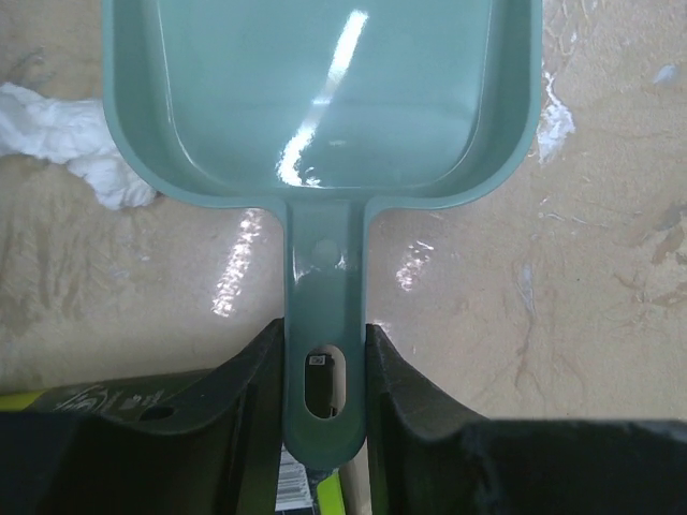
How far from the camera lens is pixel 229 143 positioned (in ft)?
0.507

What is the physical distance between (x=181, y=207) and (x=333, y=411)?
10.8cm

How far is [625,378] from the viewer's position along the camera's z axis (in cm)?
20.7

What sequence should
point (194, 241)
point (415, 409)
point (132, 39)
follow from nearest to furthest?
1. point (415, 409)
2. point (132, 39)
3. point (194, 241)

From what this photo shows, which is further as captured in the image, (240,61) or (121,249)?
(121,249)

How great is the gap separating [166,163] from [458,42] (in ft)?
0.371

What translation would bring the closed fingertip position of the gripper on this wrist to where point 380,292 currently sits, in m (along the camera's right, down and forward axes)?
(0.022, -0.010, 0.044)

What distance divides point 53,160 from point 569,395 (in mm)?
244

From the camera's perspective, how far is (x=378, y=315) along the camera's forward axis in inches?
7.70

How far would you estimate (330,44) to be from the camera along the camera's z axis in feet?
0.491

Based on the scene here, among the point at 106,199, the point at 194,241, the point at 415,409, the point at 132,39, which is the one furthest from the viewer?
the point at 194,241

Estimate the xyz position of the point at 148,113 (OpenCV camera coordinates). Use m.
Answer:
(-0.071, -0.052, 0.145)

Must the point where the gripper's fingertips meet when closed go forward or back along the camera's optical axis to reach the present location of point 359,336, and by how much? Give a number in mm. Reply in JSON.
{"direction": "back", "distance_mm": 18}

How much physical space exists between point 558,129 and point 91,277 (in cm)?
21.4

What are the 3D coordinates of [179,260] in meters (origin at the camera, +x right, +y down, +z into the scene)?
(-0.076, 0.000, 0.186)

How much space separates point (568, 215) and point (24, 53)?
23.2cm

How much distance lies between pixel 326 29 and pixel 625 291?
0.570ft

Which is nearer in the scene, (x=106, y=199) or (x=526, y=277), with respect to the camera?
(x=106, y=199)

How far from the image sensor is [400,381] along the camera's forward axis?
0.091m

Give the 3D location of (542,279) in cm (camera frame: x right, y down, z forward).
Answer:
(8.8, 0.9, 19.1)

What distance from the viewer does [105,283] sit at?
0.619 feet

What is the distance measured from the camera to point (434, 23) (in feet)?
0.489

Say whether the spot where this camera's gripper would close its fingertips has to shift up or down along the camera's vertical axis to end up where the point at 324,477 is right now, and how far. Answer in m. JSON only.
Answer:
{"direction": "down", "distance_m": 0.057}

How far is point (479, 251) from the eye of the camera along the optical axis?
18.7 cm

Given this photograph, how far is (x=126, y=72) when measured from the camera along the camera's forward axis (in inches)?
5.35

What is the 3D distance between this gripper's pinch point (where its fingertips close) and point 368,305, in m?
0.049

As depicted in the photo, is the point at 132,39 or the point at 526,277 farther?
the point at 526,277
